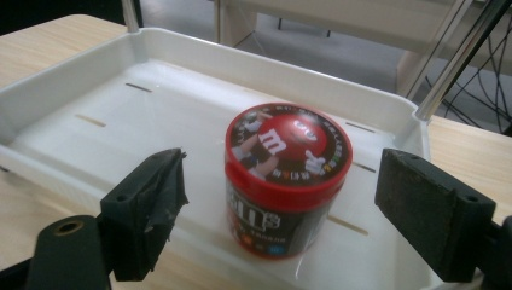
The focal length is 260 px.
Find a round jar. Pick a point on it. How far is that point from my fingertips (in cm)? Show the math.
Where the fingertips would meet: pixel (276, 160), depth ≈ 11.2 cm
Round jar: pixel (284, 181), depth ≈ 11.3 cm
Forward = object depth - fingertip depth = 11.3 - 11.2 = 0.1 cm
Right of the fingertips ≈ 0.4 cm
Down from the fingertips ≈ 0.9 cm
Distance = √(forward² + right² + down²) = √(0.1² + 0.4² + 0.9²) = 1.0 cm
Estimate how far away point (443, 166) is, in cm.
30.1
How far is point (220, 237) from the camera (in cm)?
17.7
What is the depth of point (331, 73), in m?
1.78
